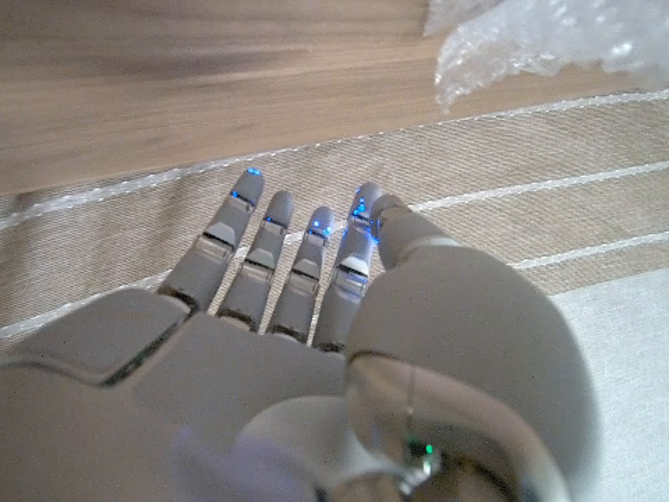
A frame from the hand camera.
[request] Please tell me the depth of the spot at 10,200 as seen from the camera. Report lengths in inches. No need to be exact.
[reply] 12
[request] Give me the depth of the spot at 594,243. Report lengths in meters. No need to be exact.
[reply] 0.54
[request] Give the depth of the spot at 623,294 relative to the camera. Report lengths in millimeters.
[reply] 565
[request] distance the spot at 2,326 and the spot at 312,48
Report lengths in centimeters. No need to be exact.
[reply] 42
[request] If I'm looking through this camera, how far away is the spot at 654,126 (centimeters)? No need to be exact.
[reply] 57
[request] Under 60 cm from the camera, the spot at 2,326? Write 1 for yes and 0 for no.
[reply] 1
